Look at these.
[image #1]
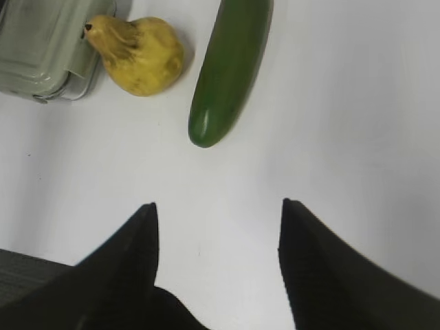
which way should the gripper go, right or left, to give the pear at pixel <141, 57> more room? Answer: Right
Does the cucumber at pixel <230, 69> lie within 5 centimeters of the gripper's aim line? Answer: Yes
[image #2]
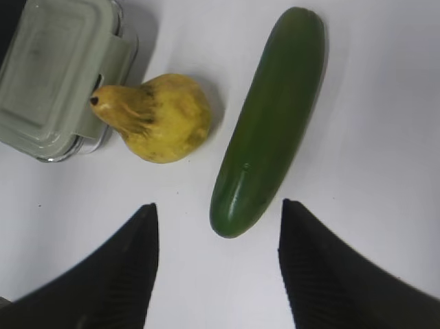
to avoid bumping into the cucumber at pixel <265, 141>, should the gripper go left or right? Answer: Left
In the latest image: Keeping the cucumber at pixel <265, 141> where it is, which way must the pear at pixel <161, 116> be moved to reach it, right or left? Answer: Right
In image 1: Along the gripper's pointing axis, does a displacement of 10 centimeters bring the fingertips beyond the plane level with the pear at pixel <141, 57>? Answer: No
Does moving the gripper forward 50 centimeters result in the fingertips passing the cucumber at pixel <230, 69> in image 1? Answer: Yes
